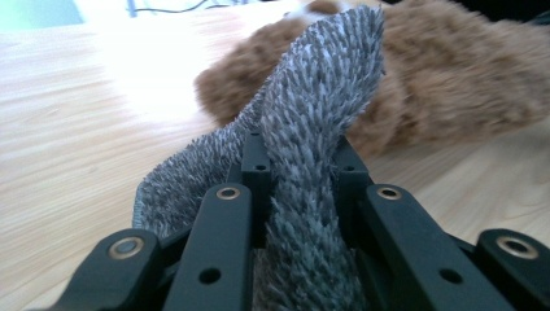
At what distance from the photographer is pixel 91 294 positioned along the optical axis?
4.7cm

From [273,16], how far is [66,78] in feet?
1.094

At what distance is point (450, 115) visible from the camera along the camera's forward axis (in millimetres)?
195

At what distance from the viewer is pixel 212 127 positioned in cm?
27.1

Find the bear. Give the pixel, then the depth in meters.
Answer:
[454,78], 0.200 meters

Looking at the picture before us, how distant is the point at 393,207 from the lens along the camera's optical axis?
2.68 inches

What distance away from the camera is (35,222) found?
188 millimetres

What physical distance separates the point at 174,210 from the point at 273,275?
60 millimetres

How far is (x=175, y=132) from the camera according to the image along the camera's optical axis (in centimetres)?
26.2

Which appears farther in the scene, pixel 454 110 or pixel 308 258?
pixel 454 110

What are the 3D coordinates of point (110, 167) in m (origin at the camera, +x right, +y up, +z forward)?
(-0.132, -0.010, 0.226)

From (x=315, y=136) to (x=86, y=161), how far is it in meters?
0.220

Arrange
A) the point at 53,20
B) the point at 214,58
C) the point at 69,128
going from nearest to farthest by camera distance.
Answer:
1. the point at 69,128
2. the point at 214,58
3. the point at 53,20

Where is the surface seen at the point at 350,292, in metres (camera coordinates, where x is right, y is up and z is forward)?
(0.020, -0.035, 0.072)

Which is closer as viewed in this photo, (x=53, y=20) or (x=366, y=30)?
(x=366, y=30)

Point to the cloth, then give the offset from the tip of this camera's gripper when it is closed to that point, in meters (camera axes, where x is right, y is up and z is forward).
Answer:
[311,130], offset (0.006, 0.003, -0.022)

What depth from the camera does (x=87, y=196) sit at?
0.674ft

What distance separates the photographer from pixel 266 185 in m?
0.082

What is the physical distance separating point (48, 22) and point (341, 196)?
76.73 inches
